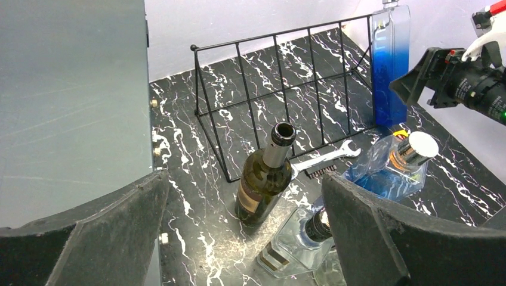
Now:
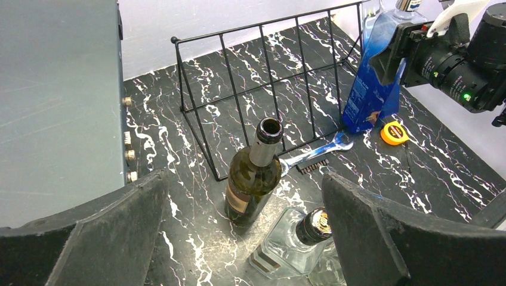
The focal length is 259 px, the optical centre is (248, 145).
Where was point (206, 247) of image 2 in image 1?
[216, 245]
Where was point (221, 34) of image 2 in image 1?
[237, 43]
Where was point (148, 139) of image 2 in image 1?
[163, 140]
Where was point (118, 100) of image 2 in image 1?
[147, 102]
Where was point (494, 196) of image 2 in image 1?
[501, 207]
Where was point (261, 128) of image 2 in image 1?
[275, 131]
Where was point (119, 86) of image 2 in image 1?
[147, 89]
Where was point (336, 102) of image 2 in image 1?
[344, 110]
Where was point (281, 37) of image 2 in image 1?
[292, 46]
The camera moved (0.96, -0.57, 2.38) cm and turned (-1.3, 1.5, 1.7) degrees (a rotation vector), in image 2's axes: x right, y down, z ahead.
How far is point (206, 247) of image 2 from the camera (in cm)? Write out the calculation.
Same point in image 1: (216, 245)
Lens distortion: small
Corrected for the turn = (216, 245) rotated by (1.3, -1.5, -1.7) degrees = (212, 240)
Parallax in y = 240 - 247 = -7 px, too small to triangulate
Depth ≈ 47.2 cm
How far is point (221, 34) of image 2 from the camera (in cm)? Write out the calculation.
Same point in image 1: (237, 43)
Lens distortion: small
Corrected for the turn = (237, 43) rotated by (1.3, -1.5, -1.7) degrees = (227, 36)
Parallax in x = 227 - 221 = 6 px, too small to triangulate
Depth ≈ 47.2 cm
